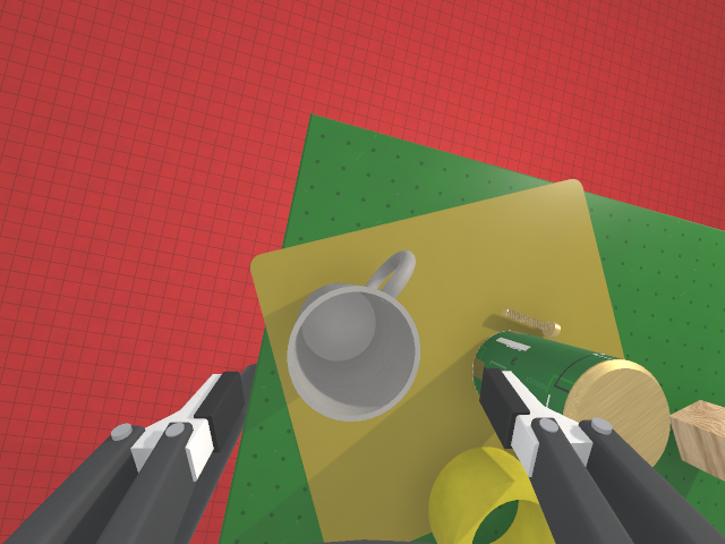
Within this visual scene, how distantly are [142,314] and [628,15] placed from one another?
251.4 cm

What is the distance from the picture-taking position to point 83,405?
1.044 metres

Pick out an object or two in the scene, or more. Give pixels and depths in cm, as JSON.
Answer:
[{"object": "can", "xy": [583, 387], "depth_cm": 17.5}, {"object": "bolt", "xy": [546, 326], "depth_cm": 28.1}, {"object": "mug", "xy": [356, 346], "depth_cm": 25.9}]

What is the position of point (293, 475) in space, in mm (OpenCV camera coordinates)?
(-58, 171, 253)

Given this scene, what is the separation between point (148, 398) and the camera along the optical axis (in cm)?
107.7

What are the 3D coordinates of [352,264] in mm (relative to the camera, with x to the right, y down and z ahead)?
(-8, -6, 264)

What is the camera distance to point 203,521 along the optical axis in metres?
1.098

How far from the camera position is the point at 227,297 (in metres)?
1.127

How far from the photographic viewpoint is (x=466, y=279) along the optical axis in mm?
281

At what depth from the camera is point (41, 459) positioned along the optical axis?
1021 mm

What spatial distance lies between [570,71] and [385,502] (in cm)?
184.5

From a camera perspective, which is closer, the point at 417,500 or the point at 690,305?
the point at 417,500

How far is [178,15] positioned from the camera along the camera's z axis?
1119 mm

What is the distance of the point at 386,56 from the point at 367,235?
1308 mm

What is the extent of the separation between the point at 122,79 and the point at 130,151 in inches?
10.20

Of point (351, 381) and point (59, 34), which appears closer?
point (351, 381)

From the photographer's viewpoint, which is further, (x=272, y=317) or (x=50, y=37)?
(x=50, y=37)

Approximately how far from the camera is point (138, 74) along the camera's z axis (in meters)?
1.093
